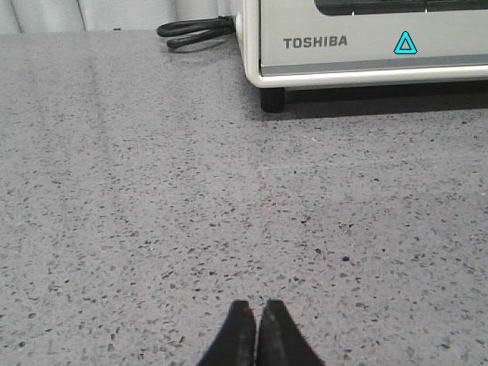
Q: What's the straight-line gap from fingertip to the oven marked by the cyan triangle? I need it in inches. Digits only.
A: 9.1
